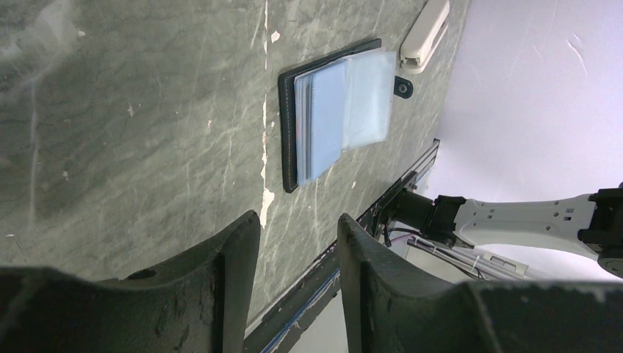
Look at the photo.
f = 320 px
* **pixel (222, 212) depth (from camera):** 22.3cm
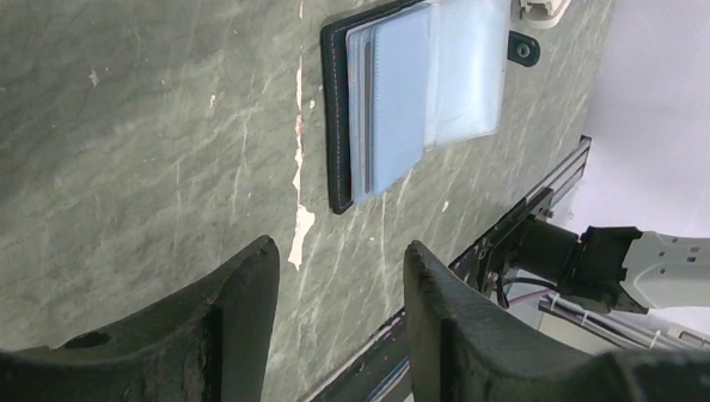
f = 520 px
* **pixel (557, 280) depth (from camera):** 57.0cm
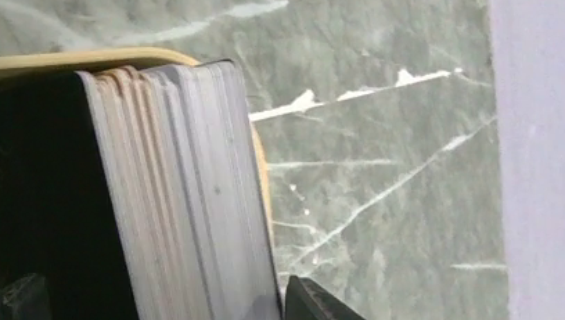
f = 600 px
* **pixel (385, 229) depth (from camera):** 29.6cm
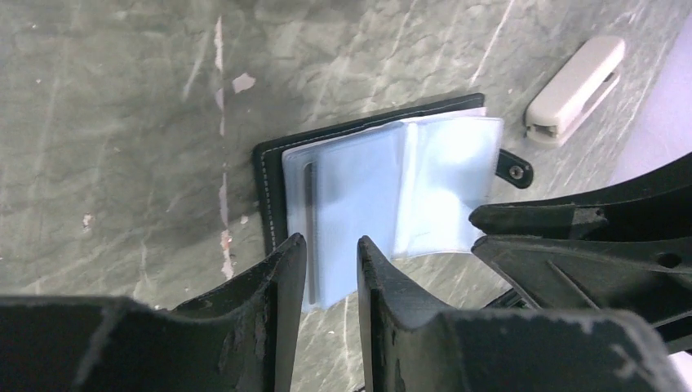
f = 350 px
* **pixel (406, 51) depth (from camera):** 17.9cm
